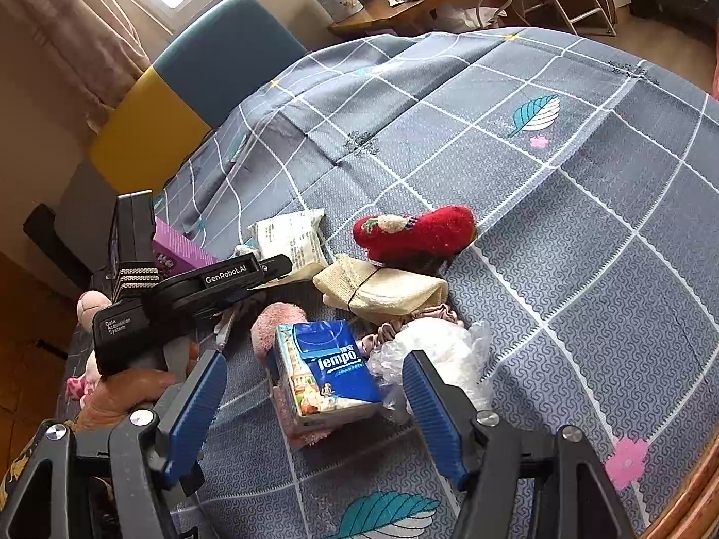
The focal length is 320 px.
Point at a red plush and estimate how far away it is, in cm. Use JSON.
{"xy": [442, 232], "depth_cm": 21.6}
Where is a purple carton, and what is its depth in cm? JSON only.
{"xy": [176, 253], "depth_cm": 35.8}
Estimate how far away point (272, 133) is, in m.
0.505
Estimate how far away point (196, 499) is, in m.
0.229
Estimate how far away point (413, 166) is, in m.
0.305
